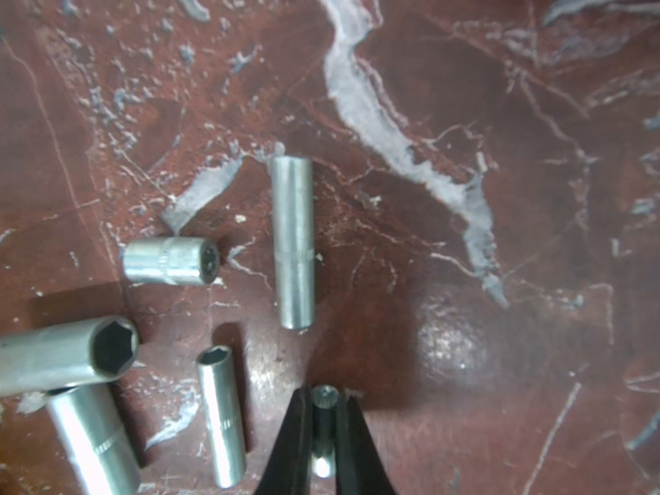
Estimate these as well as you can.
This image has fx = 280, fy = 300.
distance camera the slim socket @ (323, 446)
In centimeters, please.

8.9 cm

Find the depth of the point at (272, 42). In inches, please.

3.1 in

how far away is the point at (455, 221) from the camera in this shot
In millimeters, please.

85 mm

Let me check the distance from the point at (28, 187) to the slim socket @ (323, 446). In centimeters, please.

13.0 cm

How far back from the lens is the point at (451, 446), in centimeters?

10.2 cm

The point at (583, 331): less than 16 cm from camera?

yes

